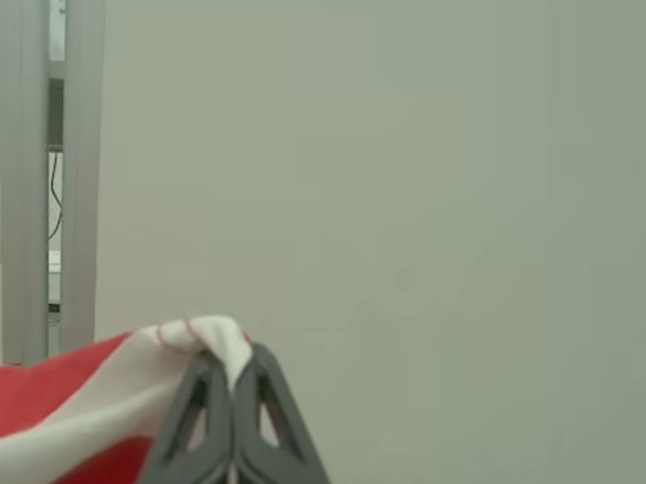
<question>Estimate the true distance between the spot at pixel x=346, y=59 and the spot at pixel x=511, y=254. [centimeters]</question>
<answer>20.6 centimeters.</answer>
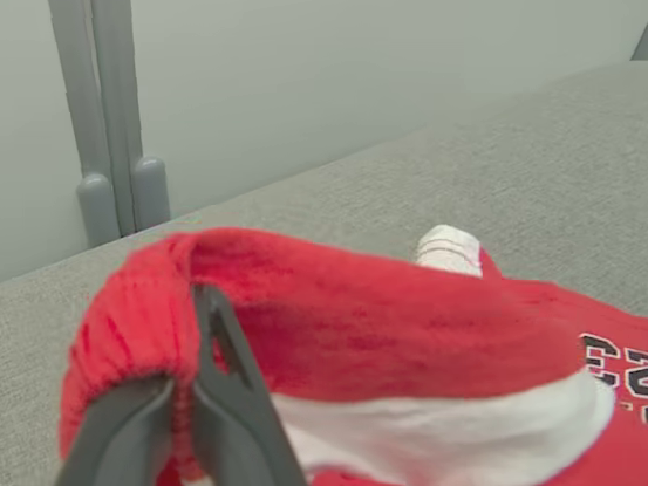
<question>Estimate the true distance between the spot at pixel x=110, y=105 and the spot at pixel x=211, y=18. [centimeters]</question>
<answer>13.6 centimeters.</answer>
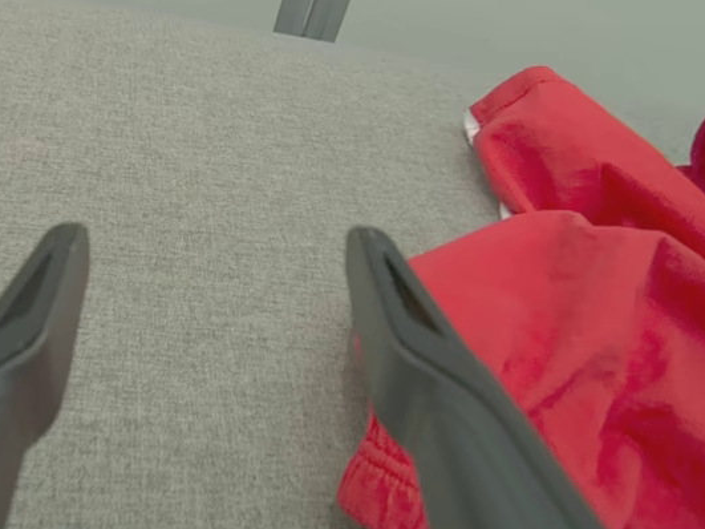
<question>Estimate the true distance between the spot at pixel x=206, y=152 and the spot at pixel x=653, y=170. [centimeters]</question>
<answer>18.0 centimeters.</answer>
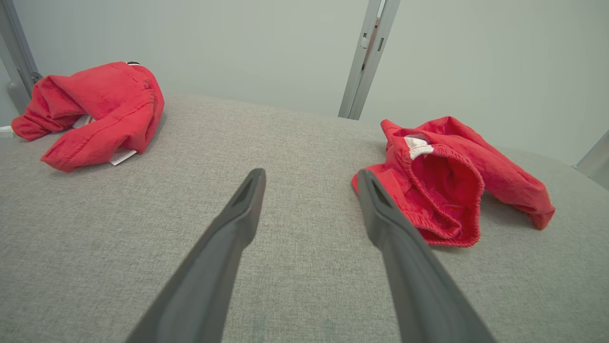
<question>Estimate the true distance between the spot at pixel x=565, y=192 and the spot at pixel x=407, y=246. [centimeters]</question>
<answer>52.8 centimeters.</answer>
